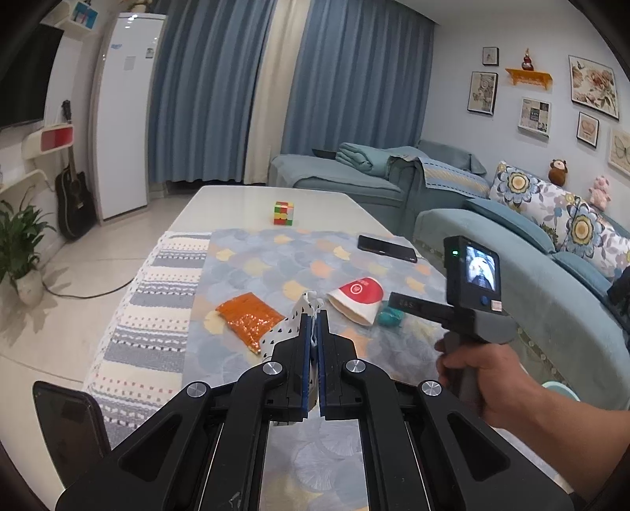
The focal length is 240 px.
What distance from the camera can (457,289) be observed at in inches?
8.33

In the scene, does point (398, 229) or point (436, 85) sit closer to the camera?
point (398, 229)

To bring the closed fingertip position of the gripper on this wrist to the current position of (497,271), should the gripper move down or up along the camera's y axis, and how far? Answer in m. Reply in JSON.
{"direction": "up", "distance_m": 0.022}

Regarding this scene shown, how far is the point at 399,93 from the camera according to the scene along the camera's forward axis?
2023 millimetres

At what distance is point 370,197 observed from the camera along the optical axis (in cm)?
135.1

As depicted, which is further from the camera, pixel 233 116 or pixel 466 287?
pixel 233 116

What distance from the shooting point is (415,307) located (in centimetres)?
24.8

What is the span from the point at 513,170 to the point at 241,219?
169.9cm

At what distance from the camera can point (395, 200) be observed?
55.32 inches

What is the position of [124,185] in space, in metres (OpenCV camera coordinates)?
(-1.462, -0.579, 1.362)

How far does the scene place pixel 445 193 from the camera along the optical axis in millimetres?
1243

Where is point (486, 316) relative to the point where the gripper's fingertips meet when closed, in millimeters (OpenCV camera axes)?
(158, 17, 48)

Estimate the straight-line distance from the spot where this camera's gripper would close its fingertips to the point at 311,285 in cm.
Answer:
32.0

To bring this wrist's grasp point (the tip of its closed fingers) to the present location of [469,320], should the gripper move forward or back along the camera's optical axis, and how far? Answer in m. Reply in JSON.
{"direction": "forward", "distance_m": 0.054}

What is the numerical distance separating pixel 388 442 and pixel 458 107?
2680 millimetres

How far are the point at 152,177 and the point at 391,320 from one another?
7.522ft

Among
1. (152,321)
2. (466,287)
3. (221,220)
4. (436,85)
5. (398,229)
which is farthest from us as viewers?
(436,85)

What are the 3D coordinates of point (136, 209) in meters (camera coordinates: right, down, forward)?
(-1.472, -0.424, 1.562)

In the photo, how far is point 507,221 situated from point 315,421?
4.617ft

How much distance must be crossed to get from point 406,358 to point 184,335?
32.6cm

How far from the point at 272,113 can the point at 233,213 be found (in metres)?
1.64

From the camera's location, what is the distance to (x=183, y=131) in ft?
5.50

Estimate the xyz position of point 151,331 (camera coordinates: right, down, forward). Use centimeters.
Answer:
(-24.1, 10.4, 28.7)

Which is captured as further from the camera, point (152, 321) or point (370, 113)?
point (370, 113)

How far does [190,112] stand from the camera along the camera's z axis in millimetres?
1618

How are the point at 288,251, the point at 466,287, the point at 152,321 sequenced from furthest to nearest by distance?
the point at 288,251, the point at 152,321, the point at 466,287

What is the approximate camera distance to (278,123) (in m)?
1.94
